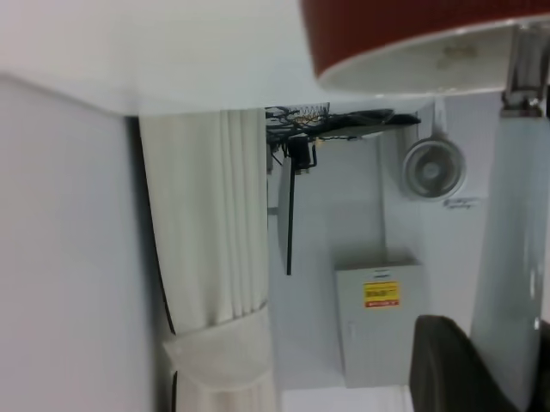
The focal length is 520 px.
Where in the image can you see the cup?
(403, 35)

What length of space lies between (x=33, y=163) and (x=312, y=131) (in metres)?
1.609

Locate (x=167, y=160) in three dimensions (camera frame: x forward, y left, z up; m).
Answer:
(0.742, 0.147, 0.071)

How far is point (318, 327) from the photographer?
11.832 ft

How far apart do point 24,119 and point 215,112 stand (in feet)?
1.001

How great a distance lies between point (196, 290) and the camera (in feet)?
2.593

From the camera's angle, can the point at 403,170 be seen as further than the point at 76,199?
Yes

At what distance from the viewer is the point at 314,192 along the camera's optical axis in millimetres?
3583

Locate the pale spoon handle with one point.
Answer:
(514,257)

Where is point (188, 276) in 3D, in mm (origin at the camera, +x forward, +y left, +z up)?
(782, 122, -100)

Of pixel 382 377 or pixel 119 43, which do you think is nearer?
pixel 119 43

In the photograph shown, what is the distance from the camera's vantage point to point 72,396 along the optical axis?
54.1cm

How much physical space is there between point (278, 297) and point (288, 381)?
588 millimetres

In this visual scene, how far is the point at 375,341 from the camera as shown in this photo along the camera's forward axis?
356.7 cm

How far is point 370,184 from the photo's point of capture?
3.546 meters

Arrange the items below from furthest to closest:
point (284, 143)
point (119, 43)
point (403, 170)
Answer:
1. point (403, 170)
2. point (284, 143)
3. point (119, 43)

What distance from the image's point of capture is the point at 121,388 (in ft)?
2.214

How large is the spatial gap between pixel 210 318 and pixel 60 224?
34.1cm

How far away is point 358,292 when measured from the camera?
3572mm
